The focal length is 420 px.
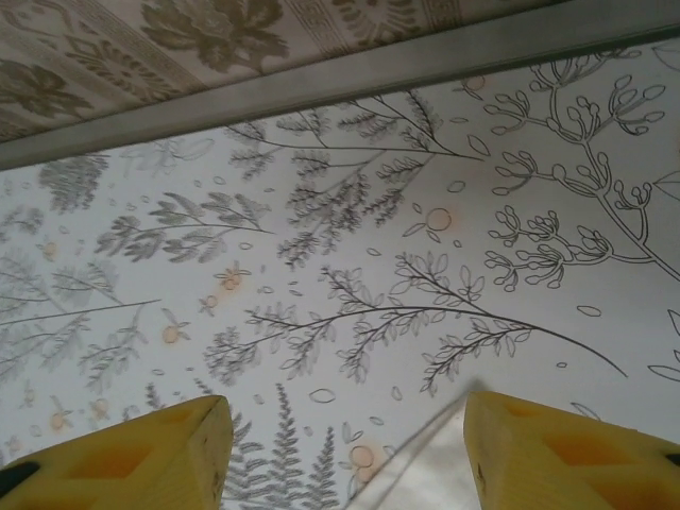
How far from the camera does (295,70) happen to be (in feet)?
0.682

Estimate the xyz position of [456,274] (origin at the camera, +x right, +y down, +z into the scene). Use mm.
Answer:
(41, 7, 151)

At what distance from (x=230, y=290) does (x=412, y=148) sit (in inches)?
3.97

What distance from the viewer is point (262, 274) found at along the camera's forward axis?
182mm

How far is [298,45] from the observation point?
7.77 inches

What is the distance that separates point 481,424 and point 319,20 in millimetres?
173

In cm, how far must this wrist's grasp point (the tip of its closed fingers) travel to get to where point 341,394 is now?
7.1

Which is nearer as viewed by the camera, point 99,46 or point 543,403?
point 543,403

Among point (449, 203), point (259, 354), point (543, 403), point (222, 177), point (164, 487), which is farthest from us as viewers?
point (222, 177)

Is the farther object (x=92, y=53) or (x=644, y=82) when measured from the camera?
(x=92, y=53)

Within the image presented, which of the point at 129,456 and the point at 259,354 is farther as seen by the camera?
the point at 259,354

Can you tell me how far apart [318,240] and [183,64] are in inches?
4.90

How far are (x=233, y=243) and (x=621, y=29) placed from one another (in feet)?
0.565

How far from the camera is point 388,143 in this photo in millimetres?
168

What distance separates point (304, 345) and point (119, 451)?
10.3 centimetres

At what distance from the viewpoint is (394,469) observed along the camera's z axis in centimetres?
15.0

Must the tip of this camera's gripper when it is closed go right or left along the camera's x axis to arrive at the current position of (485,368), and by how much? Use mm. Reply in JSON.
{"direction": "right", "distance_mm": 48}

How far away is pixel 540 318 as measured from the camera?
0.139 m

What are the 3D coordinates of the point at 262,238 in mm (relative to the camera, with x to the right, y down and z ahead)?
(-36, -7, 185)

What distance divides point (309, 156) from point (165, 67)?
0.337ft

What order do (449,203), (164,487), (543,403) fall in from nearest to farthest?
(164,487), (543,403), (449,203)

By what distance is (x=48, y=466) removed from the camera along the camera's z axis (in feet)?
0.204

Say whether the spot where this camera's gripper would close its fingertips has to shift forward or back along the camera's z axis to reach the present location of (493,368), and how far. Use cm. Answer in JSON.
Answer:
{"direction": "forward", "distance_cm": 4.9}

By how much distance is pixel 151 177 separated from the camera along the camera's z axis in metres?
0.217

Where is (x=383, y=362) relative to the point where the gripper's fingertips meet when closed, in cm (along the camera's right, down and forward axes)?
(1.4, 0.5, 6.3)

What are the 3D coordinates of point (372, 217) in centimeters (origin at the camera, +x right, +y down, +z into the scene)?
(1.2, -1.5, 16.7)

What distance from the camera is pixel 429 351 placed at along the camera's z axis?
15.1cm
